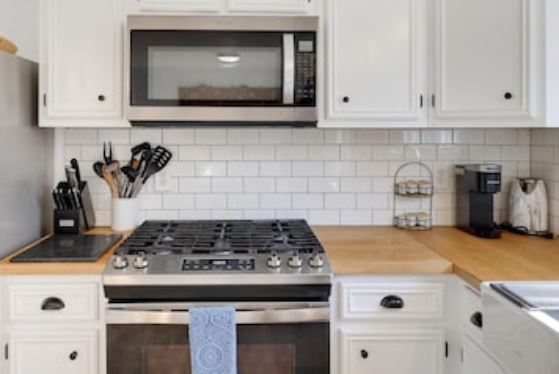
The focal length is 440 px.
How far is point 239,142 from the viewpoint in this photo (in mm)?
2273

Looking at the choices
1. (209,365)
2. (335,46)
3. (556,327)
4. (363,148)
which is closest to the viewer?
(556,327)

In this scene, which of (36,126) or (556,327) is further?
(36,126)

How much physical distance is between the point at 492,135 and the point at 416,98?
62cm

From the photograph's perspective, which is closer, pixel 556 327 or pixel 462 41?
pixel 556 327

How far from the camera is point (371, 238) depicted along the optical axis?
212 centimetres

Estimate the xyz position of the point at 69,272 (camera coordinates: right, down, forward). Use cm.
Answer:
(-78, 31, 163)

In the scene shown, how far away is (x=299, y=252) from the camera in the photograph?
1805 millimetres

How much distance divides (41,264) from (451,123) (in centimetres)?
178

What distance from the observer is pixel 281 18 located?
1.83m

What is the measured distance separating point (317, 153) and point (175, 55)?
2.97ft

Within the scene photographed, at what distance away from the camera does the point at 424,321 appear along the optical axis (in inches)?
69.4

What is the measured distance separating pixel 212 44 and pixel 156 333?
1.16 meters

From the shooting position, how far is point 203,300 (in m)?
1.64

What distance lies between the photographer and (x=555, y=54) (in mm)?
1726

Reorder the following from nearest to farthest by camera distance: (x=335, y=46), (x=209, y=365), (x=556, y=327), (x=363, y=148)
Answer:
(x=556, y=327) → (x=209, y=365) → (x=335, y=46) → (x=363, y=148)

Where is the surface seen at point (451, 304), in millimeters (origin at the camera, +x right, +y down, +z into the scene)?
(637, 424, 1758)

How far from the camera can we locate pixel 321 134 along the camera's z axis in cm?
229

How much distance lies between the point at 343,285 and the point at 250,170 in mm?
827

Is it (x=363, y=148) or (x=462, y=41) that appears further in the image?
(x=363, y=148)

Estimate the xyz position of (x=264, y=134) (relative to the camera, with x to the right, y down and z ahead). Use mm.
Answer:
(-84, -284, 2275)

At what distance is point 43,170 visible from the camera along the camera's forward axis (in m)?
2.11

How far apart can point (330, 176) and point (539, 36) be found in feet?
3.61
